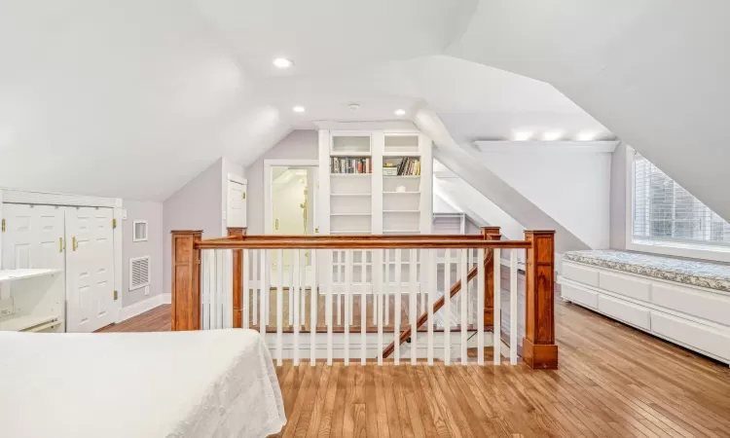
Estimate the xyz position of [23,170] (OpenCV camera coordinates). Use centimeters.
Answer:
(-241, -34, 268)

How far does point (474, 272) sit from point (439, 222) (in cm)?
520

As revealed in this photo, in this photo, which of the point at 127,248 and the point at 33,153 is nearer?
the point at 33,153

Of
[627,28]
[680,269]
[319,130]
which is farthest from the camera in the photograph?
[319,130]

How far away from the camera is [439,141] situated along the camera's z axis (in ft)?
17.2

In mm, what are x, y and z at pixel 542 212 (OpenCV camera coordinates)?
(2215, -79, 4727)

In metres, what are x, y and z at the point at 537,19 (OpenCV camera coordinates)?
(0.94, -1.09, 2.07)

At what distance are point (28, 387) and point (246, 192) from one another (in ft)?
16.6

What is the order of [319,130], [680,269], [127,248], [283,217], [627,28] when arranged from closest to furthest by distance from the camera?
[627,28]
[680,269]
[127,248]
[319,130]
[283,217]

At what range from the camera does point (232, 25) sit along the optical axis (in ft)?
8.70

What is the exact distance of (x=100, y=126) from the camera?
9.11 feet

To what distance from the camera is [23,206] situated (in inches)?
114

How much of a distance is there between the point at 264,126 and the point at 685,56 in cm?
433

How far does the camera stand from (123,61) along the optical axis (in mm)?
2396

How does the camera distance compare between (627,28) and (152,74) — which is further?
(152,74)

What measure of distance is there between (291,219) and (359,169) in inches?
114

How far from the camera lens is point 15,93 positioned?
2.08 m

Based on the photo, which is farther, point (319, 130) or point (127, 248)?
point (319, 130)

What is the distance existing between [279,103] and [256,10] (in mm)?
2189

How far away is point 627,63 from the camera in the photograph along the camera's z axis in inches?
81.7

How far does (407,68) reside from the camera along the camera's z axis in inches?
137

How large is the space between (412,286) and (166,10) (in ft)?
7.55

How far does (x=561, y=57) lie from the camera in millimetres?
2307
